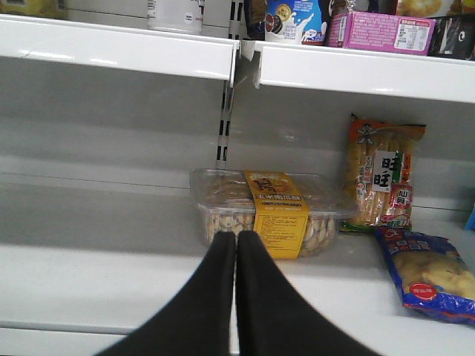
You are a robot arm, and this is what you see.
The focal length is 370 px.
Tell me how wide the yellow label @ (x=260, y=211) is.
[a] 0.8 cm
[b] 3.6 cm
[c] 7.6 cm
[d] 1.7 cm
[c]
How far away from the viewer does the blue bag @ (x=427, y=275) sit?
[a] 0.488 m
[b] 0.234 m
[a]
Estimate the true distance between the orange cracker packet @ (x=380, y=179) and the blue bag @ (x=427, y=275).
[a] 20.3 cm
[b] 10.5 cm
[a]
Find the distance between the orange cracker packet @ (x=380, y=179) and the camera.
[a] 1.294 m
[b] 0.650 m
[b]
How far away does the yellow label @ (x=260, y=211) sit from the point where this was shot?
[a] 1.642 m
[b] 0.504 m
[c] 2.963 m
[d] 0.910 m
[b]
